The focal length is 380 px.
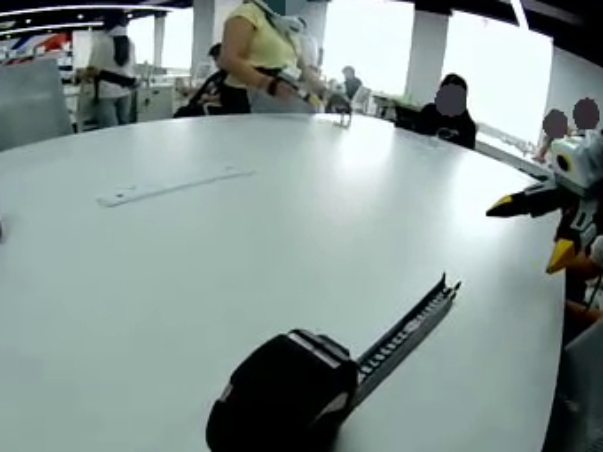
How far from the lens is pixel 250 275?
385mm

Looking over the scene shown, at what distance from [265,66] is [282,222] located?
127.0cm

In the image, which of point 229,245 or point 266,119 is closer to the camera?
point 229,245

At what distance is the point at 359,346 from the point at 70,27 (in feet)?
25.292

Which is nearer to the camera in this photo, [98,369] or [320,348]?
[320,348]

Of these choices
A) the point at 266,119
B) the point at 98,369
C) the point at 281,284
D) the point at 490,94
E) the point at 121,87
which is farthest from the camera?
the point at 490,94

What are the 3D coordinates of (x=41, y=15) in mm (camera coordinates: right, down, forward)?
(-4270, -4183, 4807)

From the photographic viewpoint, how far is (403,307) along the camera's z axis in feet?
1.245

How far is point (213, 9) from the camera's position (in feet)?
18.910

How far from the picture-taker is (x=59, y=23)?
5.257 meters

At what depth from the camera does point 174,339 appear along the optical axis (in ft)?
0.914

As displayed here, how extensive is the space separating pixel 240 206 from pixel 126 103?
103.06 inches

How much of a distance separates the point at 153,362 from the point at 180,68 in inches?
278.66

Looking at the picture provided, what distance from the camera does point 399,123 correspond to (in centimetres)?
216.0

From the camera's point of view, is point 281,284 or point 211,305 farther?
point 281,284

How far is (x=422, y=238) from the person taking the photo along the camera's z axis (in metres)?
0.572

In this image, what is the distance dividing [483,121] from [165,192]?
17.154 ft

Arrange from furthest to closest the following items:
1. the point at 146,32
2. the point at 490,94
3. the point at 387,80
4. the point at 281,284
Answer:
the point at 146,32
the point at 387,80
the point at 490,94
the point at 281,284

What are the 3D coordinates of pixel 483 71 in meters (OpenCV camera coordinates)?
(2.576, -2.253, 4.517)

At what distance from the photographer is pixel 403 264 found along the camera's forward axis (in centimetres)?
46.9

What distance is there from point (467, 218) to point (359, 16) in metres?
5.779

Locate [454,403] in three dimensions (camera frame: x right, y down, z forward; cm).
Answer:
(13.2, 13.5, 26.4)

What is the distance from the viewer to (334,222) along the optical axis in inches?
21.90
